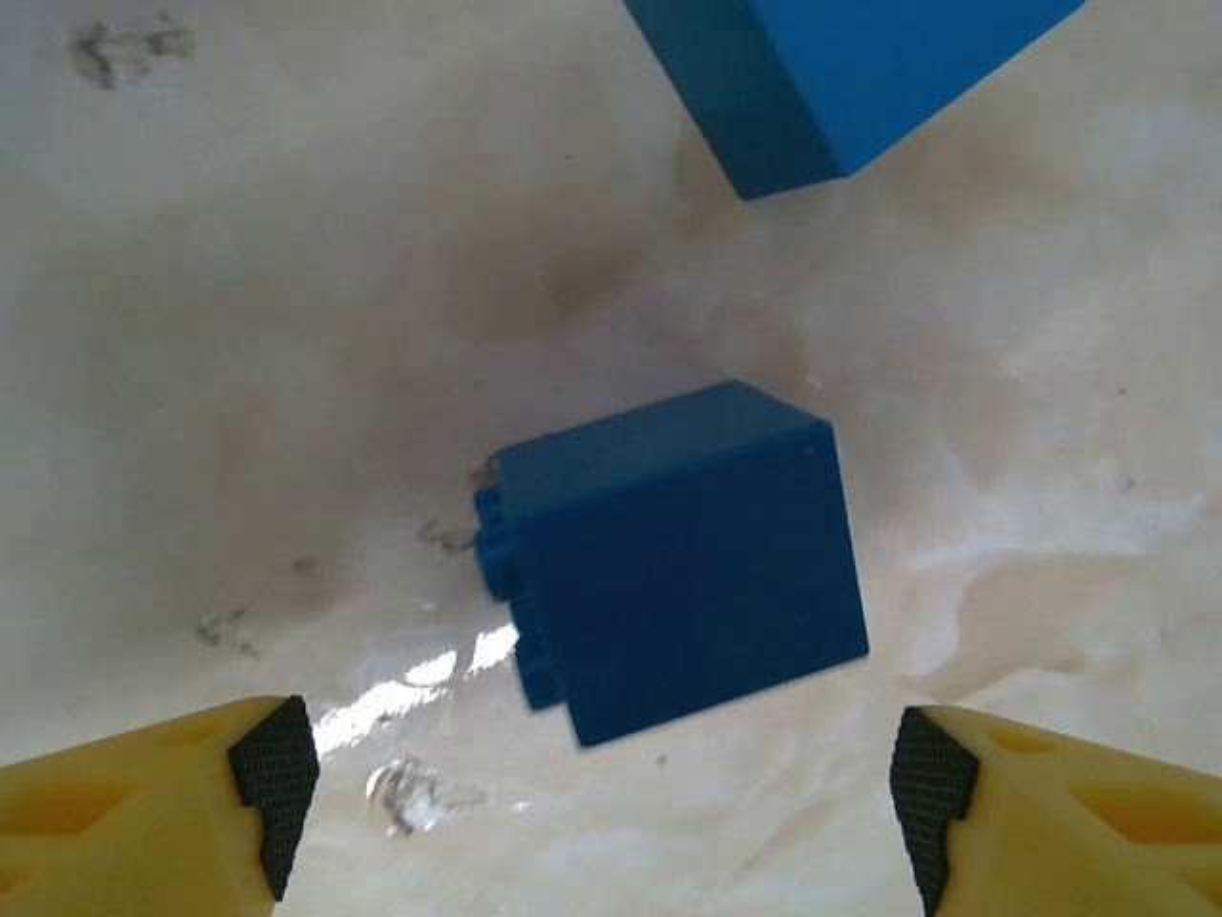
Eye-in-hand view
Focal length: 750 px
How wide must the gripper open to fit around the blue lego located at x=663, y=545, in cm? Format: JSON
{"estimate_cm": 4.2}
